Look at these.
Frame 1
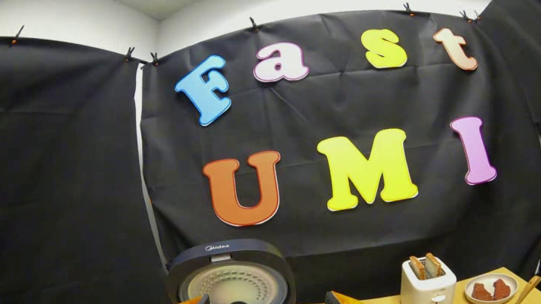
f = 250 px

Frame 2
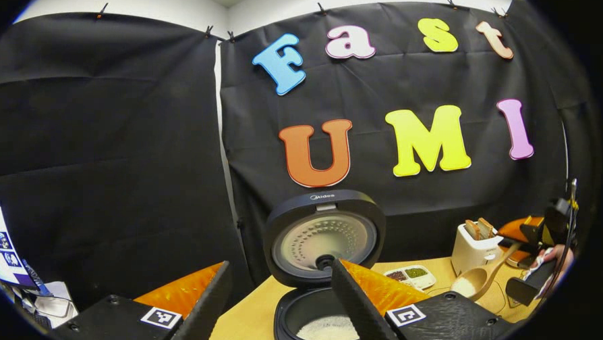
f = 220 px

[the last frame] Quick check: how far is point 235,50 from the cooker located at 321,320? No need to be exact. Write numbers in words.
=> one hundred forty-one centimetres
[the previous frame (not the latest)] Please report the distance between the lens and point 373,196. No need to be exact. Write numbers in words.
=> seventy-nine centimetres
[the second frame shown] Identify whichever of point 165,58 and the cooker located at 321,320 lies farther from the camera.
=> point 165,58
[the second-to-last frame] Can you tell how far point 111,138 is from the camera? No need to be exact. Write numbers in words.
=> ninety centimetres
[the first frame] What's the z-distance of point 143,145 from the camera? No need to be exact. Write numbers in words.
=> one hundred six centimetres
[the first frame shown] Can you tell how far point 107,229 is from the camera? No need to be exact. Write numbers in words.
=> seventy-five centimetres
